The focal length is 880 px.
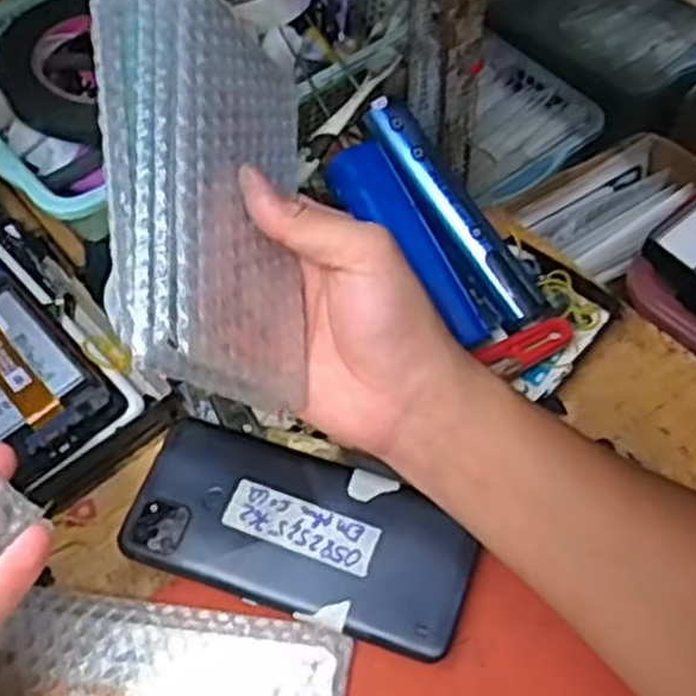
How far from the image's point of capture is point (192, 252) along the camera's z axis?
326mm

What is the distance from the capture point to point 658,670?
34.4 centimetres

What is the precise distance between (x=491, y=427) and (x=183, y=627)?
17.0 cm

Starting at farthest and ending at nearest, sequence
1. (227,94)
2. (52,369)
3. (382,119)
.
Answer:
(382,119)
(52,369)
(227,94)

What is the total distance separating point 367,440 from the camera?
38.1 cm

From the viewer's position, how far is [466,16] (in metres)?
0.444

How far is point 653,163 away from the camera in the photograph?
0.690 metres

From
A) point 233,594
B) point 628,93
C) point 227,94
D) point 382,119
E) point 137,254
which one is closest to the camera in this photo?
point 137,254

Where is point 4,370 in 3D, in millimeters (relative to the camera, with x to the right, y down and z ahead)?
(-174, 11, 456)

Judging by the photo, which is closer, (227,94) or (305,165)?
(227,94)

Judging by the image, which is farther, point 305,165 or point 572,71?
point 572,71

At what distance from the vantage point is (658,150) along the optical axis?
681 mm

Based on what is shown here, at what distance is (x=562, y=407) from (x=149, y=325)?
0.810ft

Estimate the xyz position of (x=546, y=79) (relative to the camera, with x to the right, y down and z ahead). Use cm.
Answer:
(17.5, -23.7, 75.8)

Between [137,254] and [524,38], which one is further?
[524,38]

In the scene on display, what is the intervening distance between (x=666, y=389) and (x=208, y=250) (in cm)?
27.1

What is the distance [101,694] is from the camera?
15.39 inches

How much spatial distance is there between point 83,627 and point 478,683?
18.0 cm

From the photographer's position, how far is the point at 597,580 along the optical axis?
0.352 metres

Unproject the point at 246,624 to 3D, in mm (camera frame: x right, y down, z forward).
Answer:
(-46, 126, 407)

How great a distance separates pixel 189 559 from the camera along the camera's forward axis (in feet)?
1.371

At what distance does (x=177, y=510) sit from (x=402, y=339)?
0.147 meters

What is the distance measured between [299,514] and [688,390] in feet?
0.723
